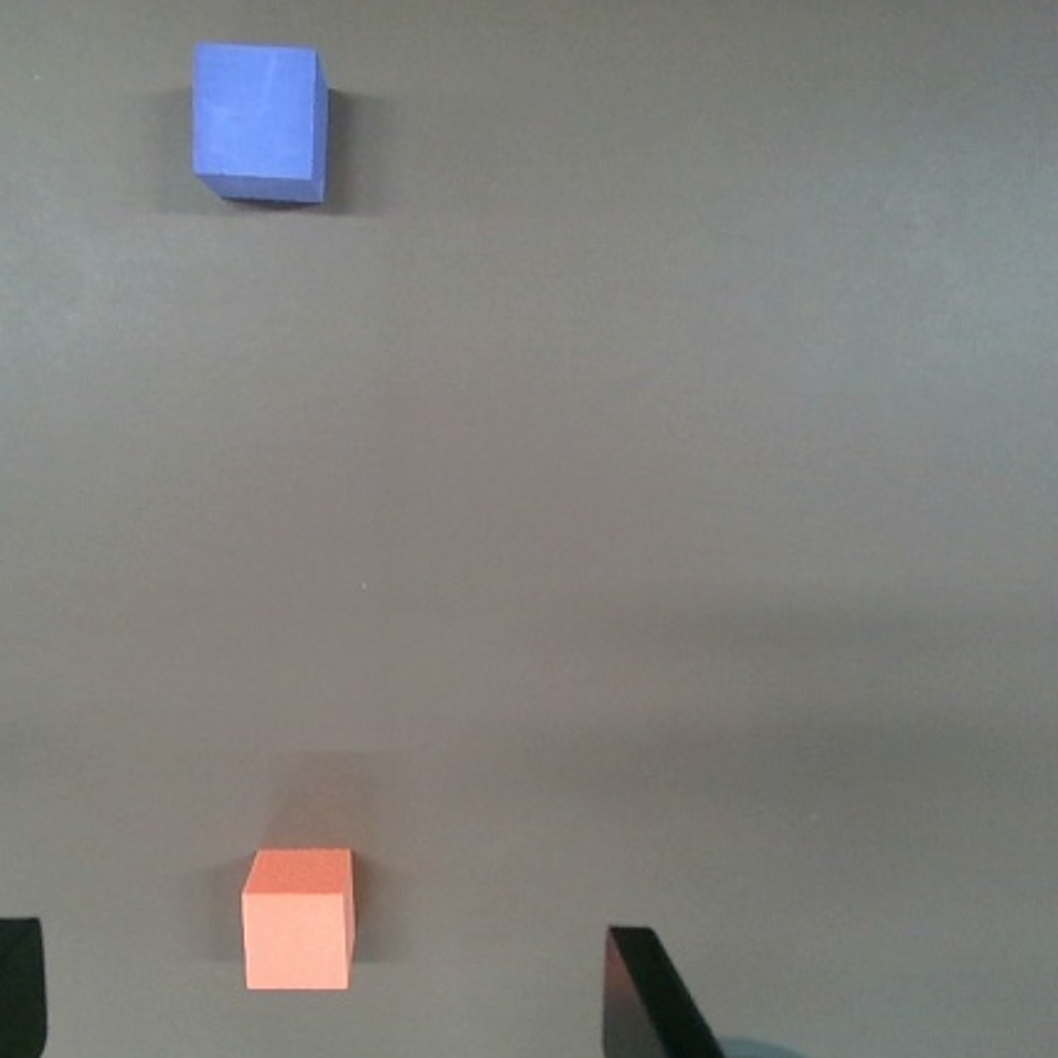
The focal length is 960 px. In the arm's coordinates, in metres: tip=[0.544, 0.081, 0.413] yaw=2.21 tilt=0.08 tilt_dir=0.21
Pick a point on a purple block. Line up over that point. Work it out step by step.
Purple block: pixel (260, 122)
Spot straight below the gripper: (392, 568)
Error right in the image ≈ -0.060 m
Error up in the image ≈ 0.233 m
Image right, in the arm's axes = (cos(yaw), sin(yaw)) = (cos(2.21), sin(2.21)) = (-0.597, 0.803)
Image up, in the arm's axes = (-sin(yaw), cos(yaw)) = (-0.803, -0.597)
Move = error right * image right + error up * image up = -0.060 * (-0.597, 0.803) + 0.233 * (-0.803, -0.597) = (-0.151, -0.187) m
Target = tip + move = (0.544, 0.081) + (-0.151, -0.187) = (0.393, -0.106) m
Length of the move = sqrt((-0.151)^2 + (-0.187)^2) = 0.240 m
Lined up before the move (within 0.02 m)? 0.240 >= 0.02, so no
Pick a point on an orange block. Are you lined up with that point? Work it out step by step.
Orange block: pixel (302, 918)
Spot straight below the gripper: (392, 568)
Error right in the image ≈ -0.054 m
Error up in the image ≈ -0.199 m
Image right, in the arm's axes = (cos(yaw), sin(yaw)) = (cos(2.21), sin(2.21)) = (-0.597, 0.803)
Image up, in the arm's axes = (-sin(yaw), cos(yaw)) = (-0.803, -0.597)
Move = error right * image right + error up * image up = -0.054 * (-0.597, 0.803) + (-0.199) * (-0.803, -0.597) = (0.192, 0.075) m
Target = tip + move = (0.544, 0.081) + (0.192, 0.075) = (0.736, 0.156) m
Length of the move = sqrt(0.192^2 + 0.075^2) = 0.206 m
Lined up (within 0.02 m)? 0.206 >= 0.02, so no
